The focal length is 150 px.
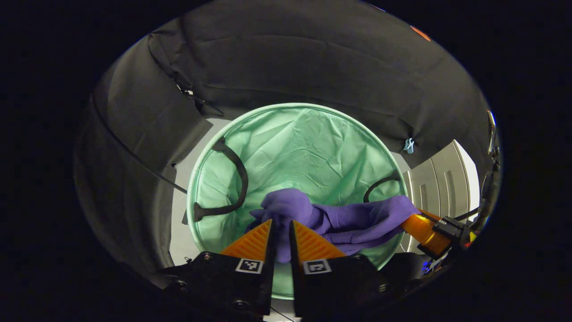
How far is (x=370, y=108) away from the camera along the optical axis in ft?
1.832

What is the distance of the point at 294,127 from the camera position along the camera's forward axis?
272mm

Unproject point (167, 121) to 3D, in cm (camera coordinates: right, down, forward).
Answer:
(-53.4, -21.2, 46.2)

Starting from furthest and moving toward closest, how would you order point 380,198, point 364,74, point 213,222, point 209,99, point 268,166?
point 209,99, point 364,74, point 268,166, point 380,198, point 213,222

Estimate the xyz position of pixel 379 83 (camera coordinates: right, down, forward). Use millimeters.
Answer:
(401, -382, 419)

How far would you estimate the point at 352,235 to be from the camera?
0.138 metres

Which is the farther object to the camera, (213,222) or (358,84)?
(358,84)

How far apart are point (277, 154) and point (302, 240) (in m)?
0.231

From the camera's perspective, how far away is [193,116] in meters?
0.591

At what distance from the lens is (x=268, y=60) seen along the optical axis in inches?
15.74

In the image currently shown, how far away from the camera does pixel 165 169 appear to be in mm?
505

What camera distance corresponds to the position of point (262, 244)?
9.2 cm

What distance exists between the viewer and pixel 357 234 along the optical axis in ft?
0.445

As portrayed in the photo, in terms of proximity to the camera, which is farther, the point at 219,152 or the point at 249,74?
the point at 249,74

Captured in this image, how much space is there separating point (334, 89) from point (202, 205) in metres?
0.633

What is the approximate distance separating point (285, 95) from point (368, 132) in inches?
17.79

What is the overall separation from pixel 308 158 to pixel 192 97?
660 millimetres

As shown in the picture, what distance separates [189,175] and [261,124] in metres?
0.510

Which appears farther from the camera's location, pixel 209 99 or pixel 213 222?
pixel 209 99

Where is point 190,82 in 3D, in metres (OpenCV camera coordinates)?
(-0.461, -0.445, 0.471)

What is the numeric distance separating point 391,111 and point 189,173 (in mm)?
1031

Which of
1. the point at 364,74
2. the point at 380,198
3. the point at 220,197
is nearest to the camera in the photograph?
the point at 220,197

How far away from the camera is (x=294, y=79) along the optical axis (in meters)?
0.485
